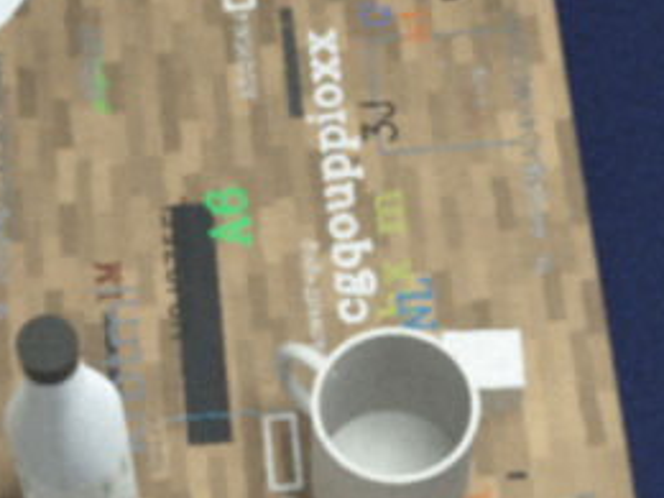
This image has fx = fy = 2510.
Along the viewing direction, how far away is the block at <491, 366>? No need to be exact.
Roughly 5ft.

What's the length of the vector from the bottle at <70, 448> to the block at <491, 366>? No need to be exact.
Roughly 1ft.

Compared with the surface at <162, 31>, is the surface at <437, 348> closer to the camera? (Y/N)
Y.

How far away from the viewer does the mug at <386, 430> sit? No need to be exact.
Roughly 5ft.

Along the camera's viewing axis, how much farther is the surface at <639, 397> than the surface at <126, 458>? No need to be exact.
Roughly 3ft.

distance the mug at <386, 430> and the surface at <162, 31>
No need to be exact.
Roughly 1ft.

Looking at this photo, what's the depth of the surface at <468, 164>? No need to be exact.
Roughly 5ft.

